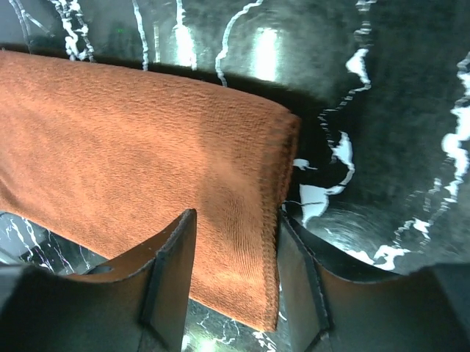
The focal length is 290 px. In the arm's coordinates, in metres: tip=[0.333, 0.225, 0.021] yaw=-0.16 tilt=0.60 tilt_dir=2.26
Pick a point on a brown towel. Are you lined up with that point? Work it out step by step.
Brown towel: pixel (110, 148)
Where the gripper would land if lowered straight down: (234, 216)
Offset right in the picture ~ -0.080 m
Offset up in the picture ~ 0.025 m
Picture right, in the arm's axes = (cos(yaw), sin(yaw)) = (cos(-0.16), sin(-0.16)) = (0.987, -0.159)
Picture up, in the arm's axes = (-sin(yaw), cos(yaw)) = (0.159, 0.987)
Move = offset right * picture right + offset up * picture up = -0.080 * (0.987, -0.159) + 0.025 * (0.159, 0.987) = (-0.075, 0.037) m
Target = tip + move = (0.333, 0.225) + (-0.075, 0.037) = (0.258, 0.262) m
Distance to move = sqrt((-0.075)**2 + 0.037**2) = 0.084 m
Lined up (within 0.02 m)? 0.084 >= 0.02, so no
